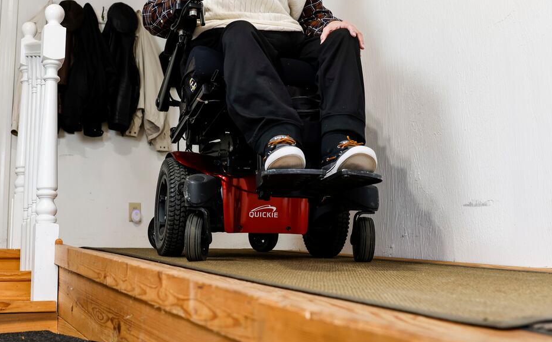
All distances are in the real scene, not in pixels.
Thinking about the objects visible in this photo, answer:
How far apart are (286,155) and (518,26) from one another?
74 cm

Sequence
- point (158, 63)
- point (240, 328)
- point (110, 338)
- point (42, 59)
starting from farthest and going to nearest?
point (158, 63), point (42, 59), point (110, 338), point (240, 328)

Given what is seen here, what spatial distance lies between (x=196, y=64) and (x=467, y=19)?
2.63 ft

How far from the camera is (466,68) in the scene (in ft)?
6.05

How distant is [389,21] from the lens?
7.48ft

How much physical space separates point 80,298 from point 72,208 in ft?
6.97

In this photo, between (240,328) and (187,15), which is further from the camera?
(187,15)

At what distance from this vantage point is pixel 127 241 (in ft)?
12.8

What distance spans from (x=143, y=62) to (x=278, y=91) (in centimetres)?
245

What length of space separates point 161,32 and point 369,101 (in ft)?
2.90

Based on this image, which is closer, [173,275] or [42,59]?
[173,275]

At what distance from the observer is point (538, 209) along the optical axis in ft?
5.13

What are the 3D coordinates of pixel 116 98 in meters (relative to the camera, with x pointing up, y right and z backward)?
(0.41, -0.89, -3.73)

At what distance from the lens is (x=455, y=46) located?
6.22 feet

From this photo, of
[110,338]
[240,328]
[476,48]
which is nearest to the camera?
[240,328]

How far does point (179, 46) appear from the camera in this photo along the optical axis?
1.77 meters

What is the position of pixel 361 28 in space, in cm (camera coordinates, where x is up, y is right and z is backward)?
(55, 33, -249)

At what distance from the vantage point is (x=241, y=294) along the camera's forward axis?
2.64 feet

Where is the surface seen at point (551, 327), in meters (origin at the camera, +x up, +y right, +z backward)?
(-0.13, 0.24, -0.56)

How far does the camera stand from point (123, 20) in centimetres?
380

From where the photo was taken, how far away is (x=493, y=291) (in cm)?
90

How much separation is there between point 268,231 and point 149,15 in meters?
0.67

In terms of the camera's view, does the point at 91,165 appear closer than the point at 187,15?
No
